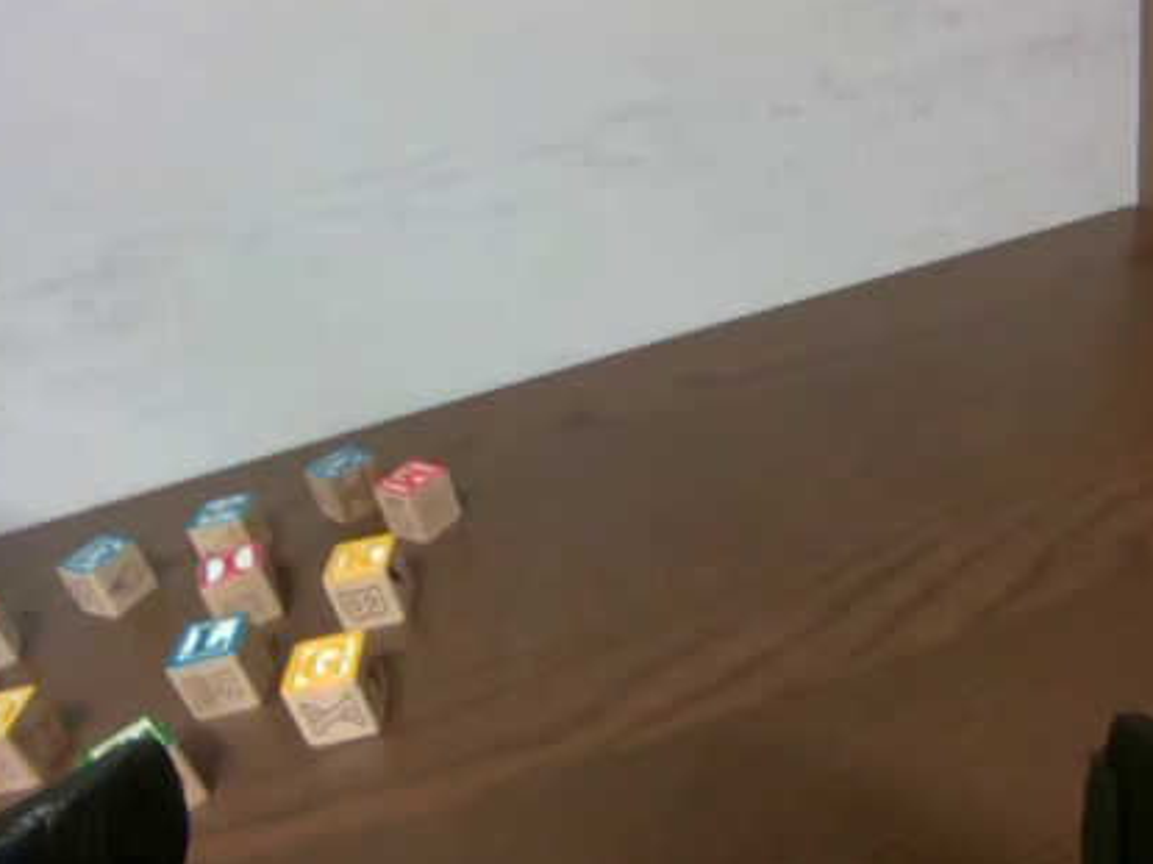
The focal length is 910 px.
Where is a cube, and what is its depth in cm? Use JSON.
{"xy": [106, 573], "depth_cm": 46.2}
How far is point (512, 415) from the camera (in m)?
0.583
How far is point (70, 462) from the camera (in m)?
0.579
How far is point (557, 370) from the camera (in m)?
0.630
